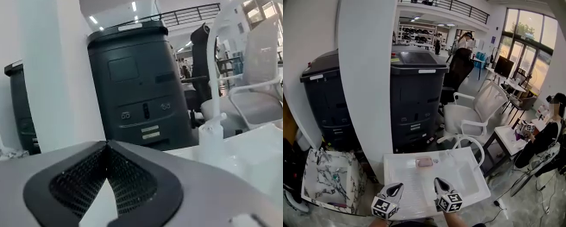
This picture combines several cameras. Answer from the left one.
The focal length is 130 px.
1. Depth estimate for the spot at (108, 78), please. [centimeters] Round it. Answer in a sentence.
From where the picture was taken, the spot at (108, 78) is about 65 cm away.
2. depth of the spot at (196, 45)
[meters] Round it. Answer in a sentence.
The spot at (196, 45) is at a depth of 1.33 m.
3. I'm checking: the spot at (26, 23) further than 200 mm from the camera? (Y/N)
Y
